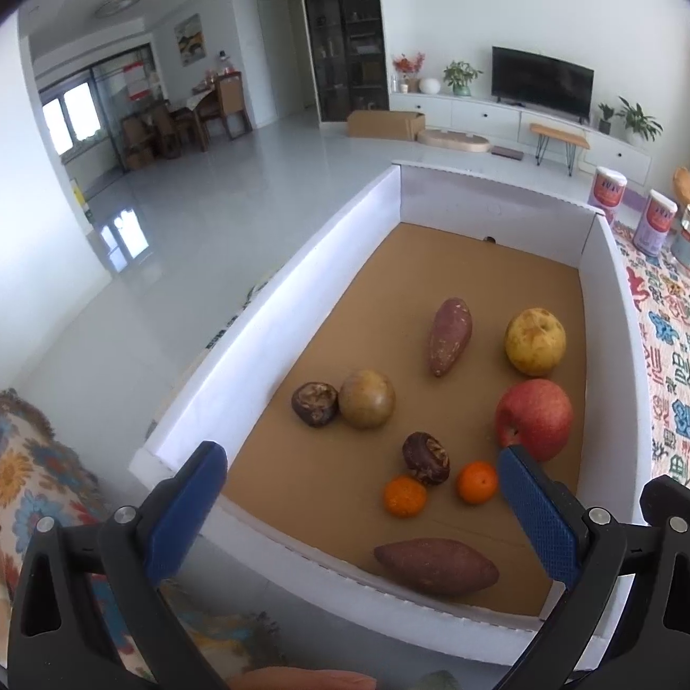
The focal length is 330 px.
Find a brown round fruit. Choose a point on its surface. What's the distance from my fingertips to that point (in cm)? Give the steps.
Where the fingertips would meet: pixel (359, 436), depth ≈ 13.1 cm
Brown round fruit: pixel (365, 398), depth ≈ 25.5 cm
Ahead = object depth - fingertip depth = 25.5 - 13.1 = 12.4 cm
Right of the fingertips ≈ 0.4 cm
Down from the fingertips ≈ 0.2 cm
Total distance = √(ahead² + right² + down²) = √(12.4² + 0.4² + 0.2²) = 12.4 cm
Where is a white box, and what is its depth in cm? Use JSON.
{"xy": [224, 398], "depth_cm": 23.3}
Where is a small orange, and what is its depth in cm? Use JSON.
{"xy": [477, 477], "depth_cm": 21.7}
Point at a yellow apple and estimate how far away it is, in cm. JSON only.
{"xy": [536, 341], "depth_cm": 26.1}
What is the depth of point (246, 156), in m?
2.576
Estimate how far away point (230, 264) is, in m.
1.462
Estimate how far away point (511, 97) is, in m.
1.922
